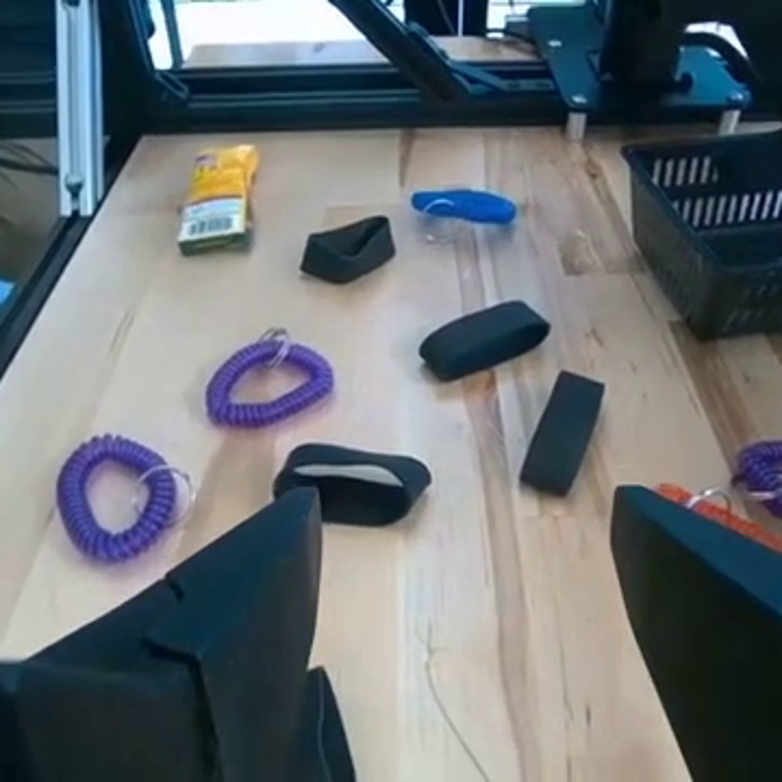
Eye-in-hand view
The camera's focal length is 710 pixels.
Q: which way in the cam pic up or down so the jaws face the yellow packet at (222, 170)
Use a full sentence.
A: Judging by the wrist camera, the tool tip reaches alignment with the yellow packet at (222, 170) by moving up.
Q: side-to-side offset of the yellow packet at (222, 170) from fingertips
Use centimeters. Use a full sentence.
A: The left/right gap between the gripper fingers and the yellow packet at (222, 170) measures 12.7 cm left.
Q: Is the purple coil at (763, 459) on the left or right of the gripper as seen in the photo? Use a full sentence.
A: From the hand's current position, the purple coil at (763, 459) is to the right.
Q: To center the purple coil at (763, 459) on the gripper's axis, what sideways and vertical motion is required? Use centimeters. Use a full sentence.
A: To line the gripper up with the purple coil at (763, 459) in its own frame, it should move 12.6 cm right and 6.7 cm down.
